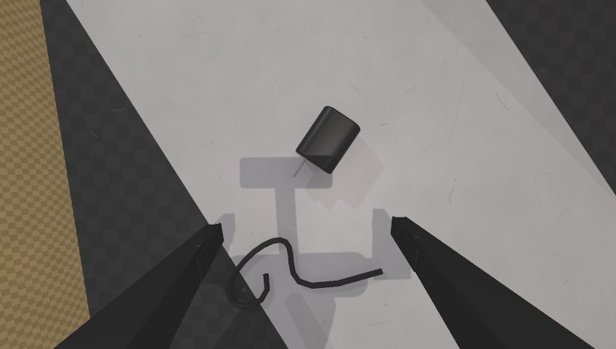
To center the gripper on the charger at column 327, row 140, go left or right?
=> right
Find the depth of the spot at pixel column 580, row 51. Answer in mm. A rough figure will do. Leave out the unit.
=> 183
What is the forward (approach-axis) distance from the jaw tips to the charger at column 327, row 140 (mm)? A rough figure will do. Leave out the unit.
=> 33
